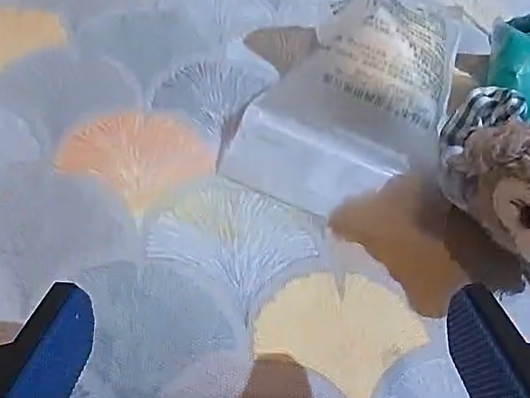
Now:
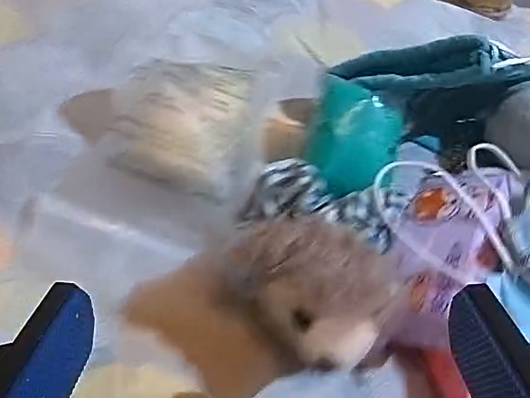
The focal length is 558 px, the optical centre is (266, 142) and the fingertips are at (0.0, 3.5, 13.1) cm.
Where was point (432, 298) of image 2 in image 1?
out of view
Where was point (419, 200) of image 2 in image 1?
out of view
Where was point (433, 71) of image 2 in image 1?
out of view
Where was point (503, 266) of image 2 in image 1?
out of view
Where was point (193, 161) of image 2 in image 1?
[404, 82]
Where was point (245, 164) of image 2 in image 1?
[443, 94]
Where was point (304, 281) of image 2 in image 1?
out of view
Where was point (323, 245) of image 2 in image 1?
out of view
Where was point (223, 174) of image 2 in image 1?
[429, 98]
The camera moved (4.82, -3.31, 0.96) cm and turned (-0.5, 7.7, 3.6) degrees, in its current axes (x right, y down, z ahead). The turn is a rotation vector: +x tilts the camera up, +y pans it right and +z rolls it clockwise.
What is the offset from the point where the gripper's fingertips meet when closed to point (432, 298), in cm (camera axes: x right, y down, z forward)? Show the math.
In image 1: out of view, so can't triangulate
Estimated depth ≈ 17.4 cm
Right of the camera ≈ 5.5 cm
Down from the camera ≈ 5.2 cm
From the fingertips = (right, down, depth) - fingertips = (5.5, 5.2, 17.4) - (0.0, 3.5, 13.1) = (5.5, 1.7, 4.3) cm
Between the fingers? no
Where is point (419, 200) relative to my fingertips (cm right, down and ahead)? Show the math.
In image 1: out of view, so can't triangulate
Estimated depth ≈ 20.8 cm
Right of the camera ≈ 5.9 cm
Down from the camera ≈ 2.2 cm
From the fingertips = (right, down, depth) - fingertips = (5.9, 2.2, 20.8) - (0.0, 3.5, 13.1) = (5.9, -1.3, 7.7) cm
Between the fingers? no
